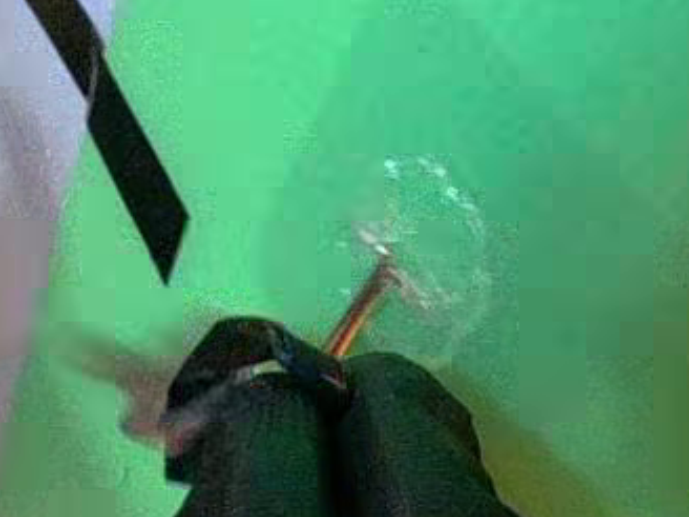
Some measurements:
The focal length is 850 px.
From where the picture was taken, the spot at pixel column 435, row 26 is about 0.11 meters away.
From where the picture was taken, the spot at pixel column 595, row 146 is about 0.09 meters away.
From where the picture was taken, the spot at pixel column 416, row 120 is about 0.11 meters away.
From where the picture was taken, the spot at pixel column 286, row 40 is about 0.13 meters away.
From where the picture was taken, the spot at pixel column 406, row 188 is about 0.11 meters away.
From where the picture was taken, the spot at pixel column 601, row 242 is about 0.09 meters away.
